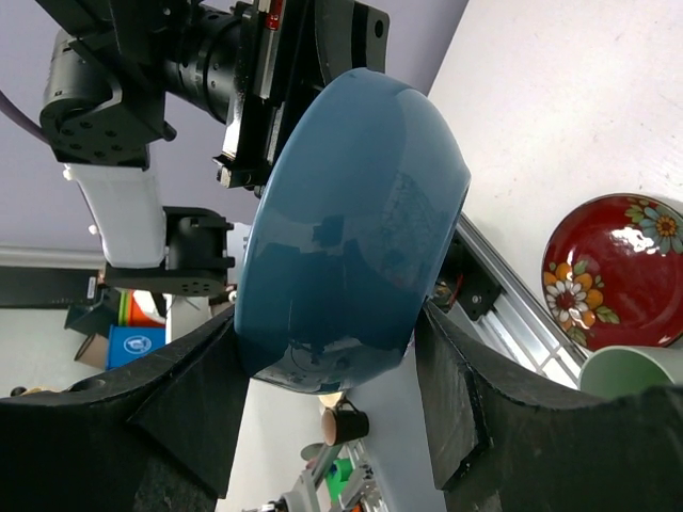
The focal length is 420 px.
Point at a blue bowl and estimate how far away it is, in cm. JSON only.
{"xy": [364, 197], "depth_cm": 10.7}
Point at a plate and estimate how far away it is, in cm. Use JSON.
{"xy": [613, 261], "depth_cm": 41.7}
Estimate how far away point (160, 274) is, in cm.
44.8
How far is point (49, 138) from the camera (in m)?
0.255
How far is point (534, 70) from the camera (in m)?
0.528
